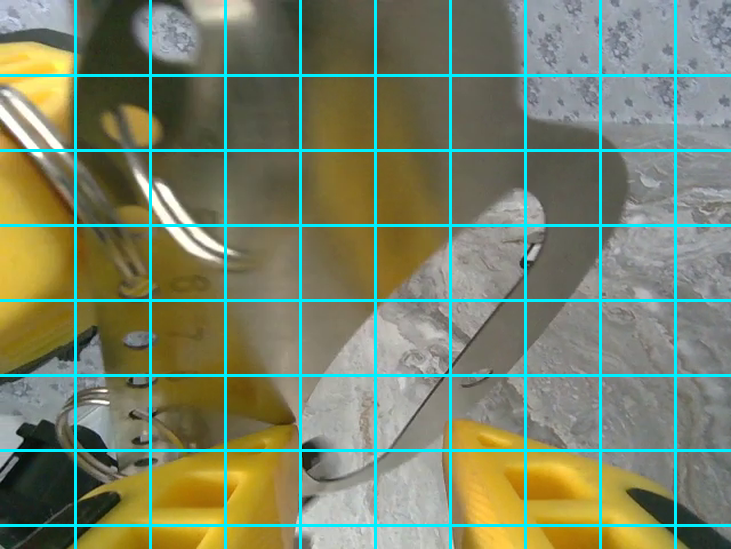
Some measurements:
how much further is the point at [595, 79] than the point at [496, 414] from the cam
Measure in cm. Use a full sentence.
Depth-wise, the point at [595, 79] exceeds the point at [496, 414] by 27.0 centimetres.
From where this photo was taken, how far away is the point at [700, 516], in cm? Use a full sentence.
The photo places the point at [700, 516] at a depth of 25.0 centimetres.
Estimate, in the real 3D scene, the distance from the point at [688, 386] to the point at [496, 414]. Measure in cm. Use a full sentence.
The point at [496, 414] lies at a distance from the point at [688, 386] of about 13.4 centimetres.
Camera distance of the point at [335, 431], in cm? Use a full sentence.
The point at [335, 431] appears at a camera distance of 42.0 centimetres.
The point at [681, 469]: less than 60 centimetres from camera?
Yes
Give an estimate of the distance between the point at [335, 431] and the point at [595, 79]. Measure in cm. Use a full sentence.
The straight-line distance between the point at [335, 431] and the point at [595, 79] is 59.0 centimetres.
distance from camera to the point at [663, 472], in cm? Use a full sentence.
The camera's distance to the point at [663, 472] comes out to 27.3 centimetres.
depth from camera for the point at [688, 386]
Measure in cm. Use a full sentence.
The point at [688, 386] lies at roughly 30.5 centimetres from the camera.
